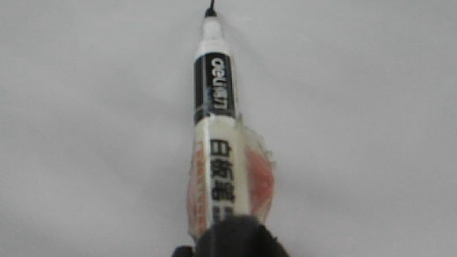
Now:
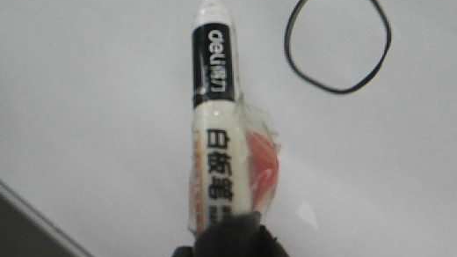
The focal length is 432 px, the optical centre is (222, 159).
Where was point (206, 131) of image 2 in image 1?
moved
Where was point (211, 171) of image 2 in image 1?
moved
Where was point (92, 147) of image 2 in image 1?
out of view
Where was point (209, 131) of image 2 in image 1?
moved
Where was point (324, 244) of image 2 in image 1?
hidden
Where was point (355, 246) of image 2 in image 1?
hidden
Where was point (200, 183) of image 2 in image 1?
moved
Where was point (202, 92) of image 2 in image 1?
moved
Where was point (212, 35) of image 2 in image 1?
moved
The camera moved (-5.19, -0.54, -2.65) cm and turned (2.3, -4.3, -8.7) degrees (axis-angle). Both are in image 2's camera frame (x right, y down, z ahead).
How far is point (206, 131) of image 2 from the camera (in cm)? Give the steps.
Match in image 1: it moved, so can't triangulate
Estimated depth ≈ 12.4 cm
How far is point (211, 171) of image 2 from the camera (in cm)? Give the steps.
Match in image 1: it moved, so can't triangulate
Estimated depth ≈ 12.0 cm
